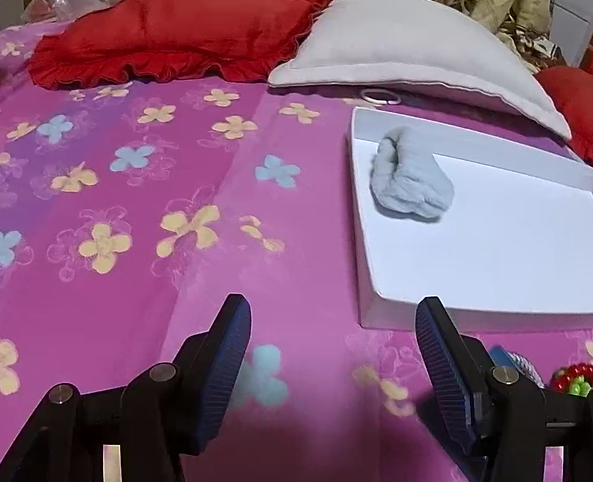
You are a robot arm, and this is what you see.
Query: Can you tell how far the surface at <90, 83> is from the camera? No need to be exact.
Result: 0.35 meters
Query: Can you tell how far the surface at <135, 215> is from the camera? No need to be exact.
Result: 0.23 meters
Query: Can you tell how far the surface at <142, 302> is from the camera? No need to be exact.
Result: 0.19 meters
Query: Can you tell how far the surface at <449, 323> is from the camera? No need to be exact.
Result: 0.10 meters
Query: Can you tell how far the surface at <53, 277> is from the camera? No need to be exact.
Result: 0.19 meters
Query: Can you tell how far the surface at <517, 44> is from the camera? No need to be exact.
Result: 0.82 meters
